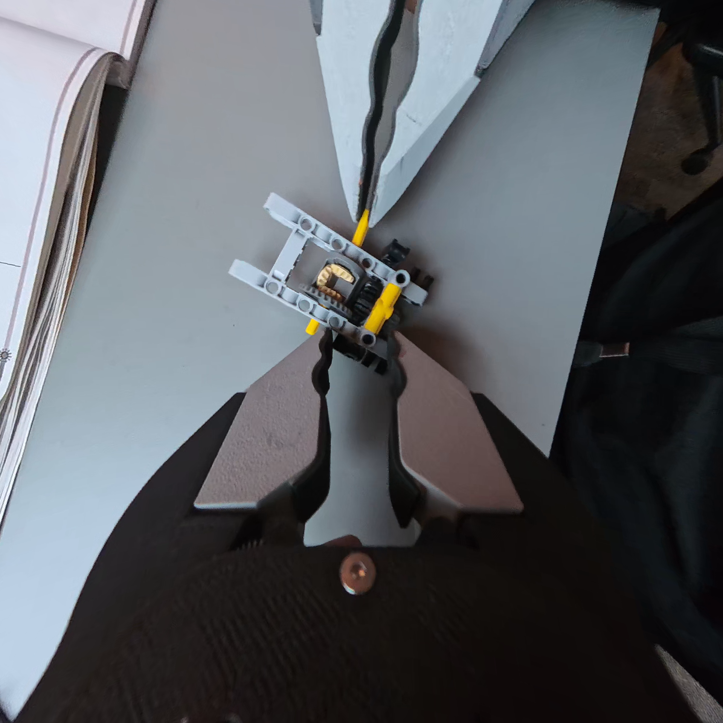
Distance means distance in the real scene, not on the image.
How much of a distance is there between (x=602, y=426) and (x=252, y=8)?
0.32 m

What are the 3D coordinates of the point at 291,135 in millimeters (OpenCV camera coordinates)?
(-39, -124, 167)

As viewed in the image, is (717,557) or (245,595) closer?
(245,595)

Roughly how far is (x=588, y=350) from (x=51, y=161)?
0.30m

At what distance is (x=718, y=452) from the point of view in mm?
140

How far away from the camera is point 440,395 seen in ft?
0.30

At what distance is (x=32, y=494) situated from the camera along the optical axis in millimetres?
140

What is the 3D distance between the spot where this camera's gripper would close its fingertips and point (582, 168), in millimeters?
166

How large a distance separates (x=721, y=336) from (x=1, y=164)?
348mm

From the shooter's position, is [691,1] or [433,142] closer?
[433,142]

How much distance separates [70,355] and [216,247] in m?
0.09

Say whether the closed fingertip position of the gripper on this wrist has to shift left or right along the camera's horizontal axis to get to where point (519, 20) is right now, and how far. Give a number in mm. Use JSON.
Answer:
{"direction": "right", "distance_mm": 50}

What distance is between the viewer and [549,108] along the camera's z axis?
180 millimetres

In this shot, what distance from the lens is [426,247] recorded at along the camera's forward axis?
0.17 metres

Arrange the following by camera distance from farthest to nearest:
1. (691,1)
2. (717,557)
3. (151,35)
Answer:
1. (691,1)
2. (151,35)
3. (717,557)

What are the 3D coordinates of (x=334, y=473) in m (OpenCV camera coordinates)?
(-0.014, 0.057, 0.153)

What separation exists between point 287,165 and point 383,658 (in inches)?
7.74

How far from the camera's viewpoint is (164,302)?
15.3 centimetres

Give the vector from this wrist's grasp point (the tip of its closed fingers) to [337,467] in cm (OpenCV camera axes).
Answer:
(-1.2, 6.9, 0.1)

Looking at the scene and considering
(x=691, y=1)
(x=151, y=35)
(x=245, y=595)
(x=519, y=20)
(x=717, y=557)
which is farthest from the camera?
(x=691, y=1)

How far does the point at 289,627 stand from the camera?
0.144 ft

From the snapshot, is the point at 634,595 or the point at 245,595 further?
the point at 634,595

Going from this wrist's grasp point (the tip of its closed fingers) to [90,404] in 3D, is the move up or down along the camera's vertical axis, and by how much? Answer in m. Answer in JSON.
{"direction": "down", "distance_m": 0.036}

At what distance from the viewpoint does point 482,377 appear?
0.537ft

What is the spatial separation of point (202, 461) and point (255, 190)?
14.7 centimetres

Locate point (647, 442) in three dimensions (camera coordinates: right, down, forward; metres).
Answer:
(0.153, 0.043, 0.163)

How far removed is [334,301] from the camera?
139 mm
